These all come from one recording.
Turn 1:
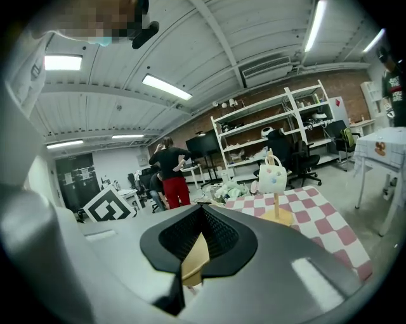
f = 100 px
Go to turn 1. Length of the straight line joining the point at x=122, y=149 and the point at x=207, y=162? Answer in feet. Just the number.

14.6

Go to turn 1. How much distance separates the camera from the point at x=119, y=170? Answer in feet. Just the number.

12.7

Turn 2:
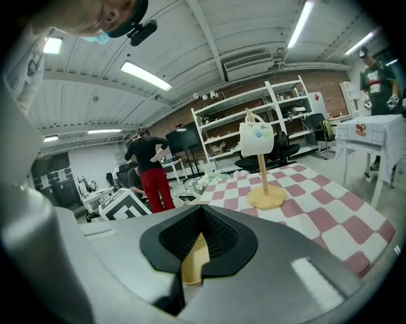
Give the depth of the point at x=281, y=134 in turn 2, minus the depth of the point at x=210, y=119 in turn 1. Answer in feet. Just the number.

-5.3

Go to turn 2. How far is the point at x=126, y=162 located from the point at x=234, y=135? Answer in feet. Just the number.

18.0

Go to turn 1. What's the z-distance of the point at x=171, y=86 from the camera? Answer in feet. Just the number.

5.0

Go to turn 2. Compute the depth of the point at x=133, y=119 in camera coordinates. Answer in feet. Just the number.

10.3

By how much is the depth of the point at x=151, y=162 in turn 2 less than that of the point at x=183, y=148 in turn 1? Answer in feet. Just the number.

8.7

